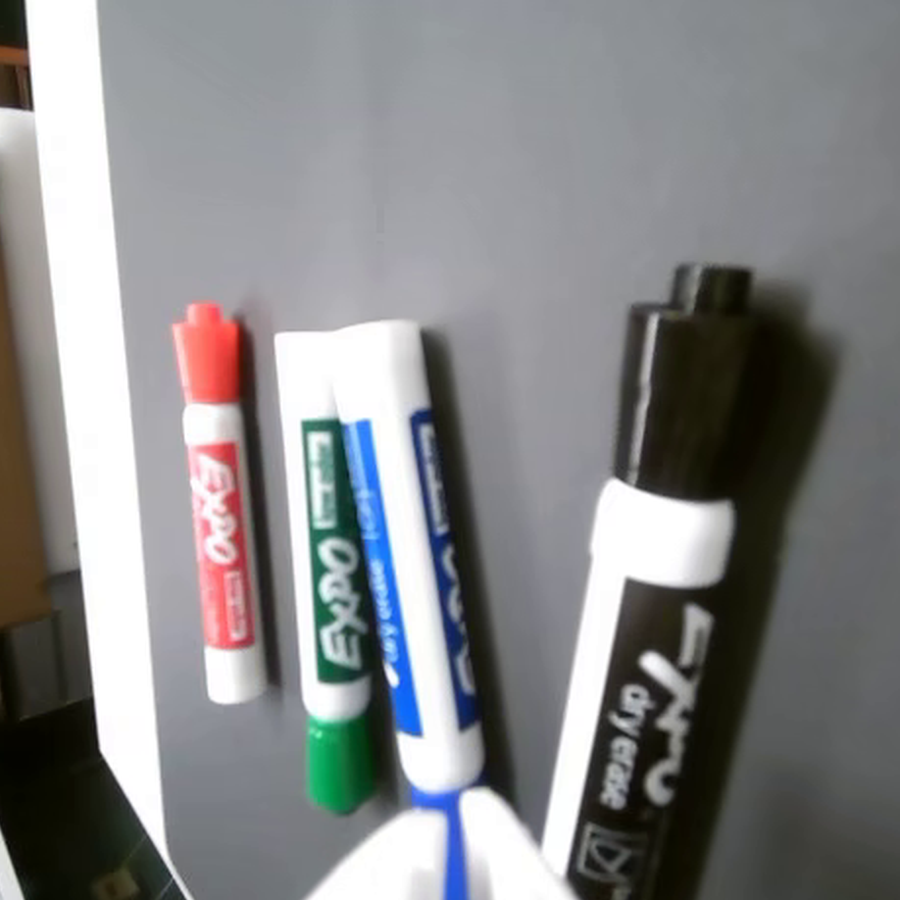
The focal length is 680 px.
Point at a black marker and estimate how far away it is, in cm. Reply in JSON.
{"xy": [661, 622], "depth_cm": 9.0}
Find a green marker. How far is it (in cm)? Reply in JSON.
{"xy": [324, 602], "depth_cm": 16.3}
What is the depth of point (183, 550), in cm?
28.4
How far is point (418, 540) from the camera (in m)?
0.134
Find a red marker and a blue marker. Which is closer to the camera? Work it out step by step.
Red marker: at (220, 524), depth ≈ 21.1 cm
Blue marker: at (416, 561), depth ≈ 13.4 cm
Depths: 13.4 < 21.1
Answer: blue marker
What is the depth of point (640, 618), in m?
0.091
